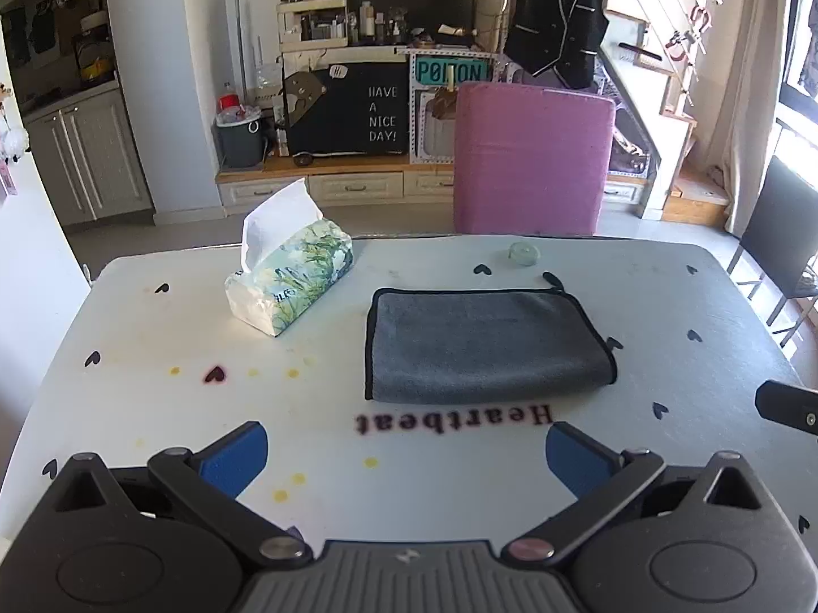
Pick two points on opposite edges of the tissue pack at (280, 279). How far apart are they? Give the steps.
True size ≈ 18.7 cm
Edges: (240, 318), (338, 226)
Size in the image = √((338 − 240)² + (318 − 226)²) = 134 px
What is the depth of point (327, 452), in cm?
42.3
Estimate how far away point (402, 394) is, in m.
0.455
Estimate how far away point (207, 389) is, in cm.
47.2
